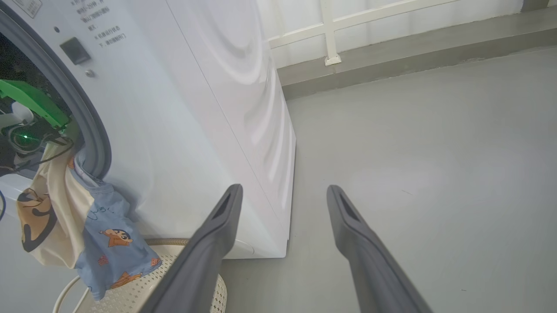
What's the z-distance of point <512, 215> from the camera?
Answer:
407 millimetres
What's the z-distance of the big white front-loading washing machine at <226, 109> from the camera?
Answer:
295 millimetres
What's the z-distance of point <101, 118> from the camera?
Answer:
269 millimetres
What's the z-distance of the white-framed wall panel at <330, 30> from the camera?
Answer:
958 millimetres
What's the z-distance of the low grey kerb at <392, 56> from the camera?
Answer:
922 millimetres
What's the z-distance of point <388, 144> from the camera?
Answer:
656 millimetres
